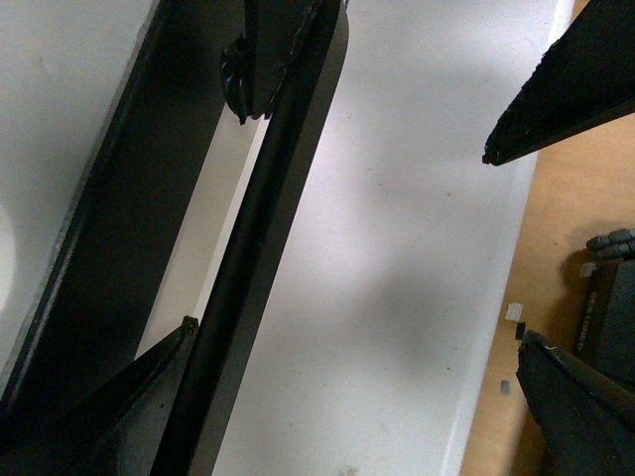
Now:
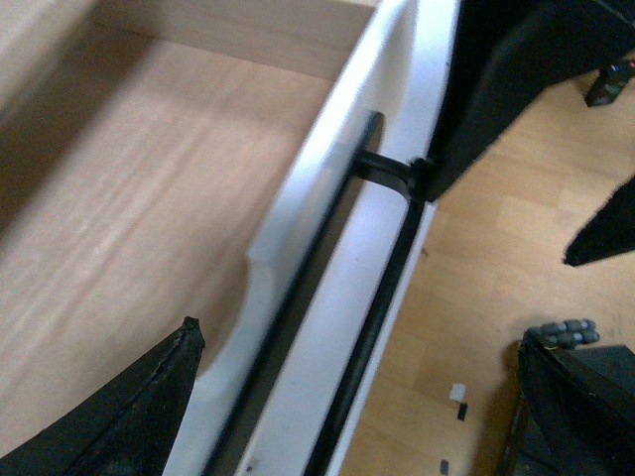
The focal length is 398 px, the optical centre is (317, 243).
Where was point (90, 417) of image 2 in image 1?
on the gripper
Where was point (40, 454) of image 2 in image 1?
on the gripper
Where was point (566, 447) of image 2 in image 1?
on the gripper
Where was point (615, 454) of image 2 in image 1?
on the gripper
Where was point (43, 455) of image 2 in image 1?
on the gripper
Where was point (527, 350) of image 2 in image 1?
on the gripper
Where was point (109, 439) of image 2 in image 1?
on the gripper
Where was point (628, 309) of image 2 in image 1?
out of view
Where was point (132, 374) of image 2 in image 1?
on the gripper
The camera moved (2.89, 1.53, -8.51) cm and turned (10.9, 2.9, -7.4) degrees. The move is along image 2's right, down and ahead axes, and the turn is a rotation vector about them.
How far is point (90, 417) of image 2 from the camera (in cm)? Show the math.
Same point in image 1: it moves with the camera, so can't triangulate
Depth ≈ 6.7 cm
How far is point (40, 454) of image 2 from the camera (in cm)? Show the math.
Same point in image 1: it moves with the camera, so can't triangulate
Depth ≈ 6.0 cm
